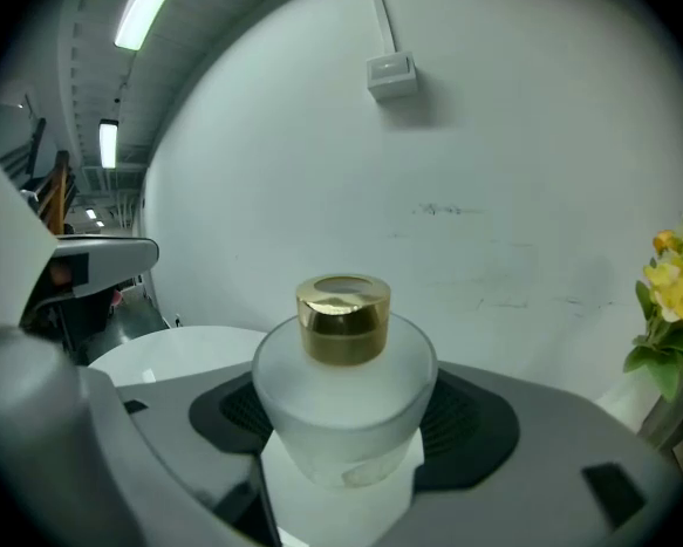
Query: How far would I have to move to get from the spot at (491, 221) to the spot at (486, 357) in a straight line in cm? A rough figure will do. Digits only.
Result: 24
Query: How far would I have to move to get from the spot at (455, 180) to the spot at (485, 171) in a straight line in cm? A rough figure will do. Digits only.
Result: 5
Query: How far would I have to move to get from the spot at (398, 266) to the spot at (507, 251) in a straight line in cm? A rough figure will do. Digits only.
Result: 19
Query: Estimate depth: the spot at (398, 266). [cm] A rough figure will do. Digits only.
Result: 31
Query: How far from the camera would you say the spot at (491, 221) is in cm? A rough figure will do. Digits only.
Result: 22
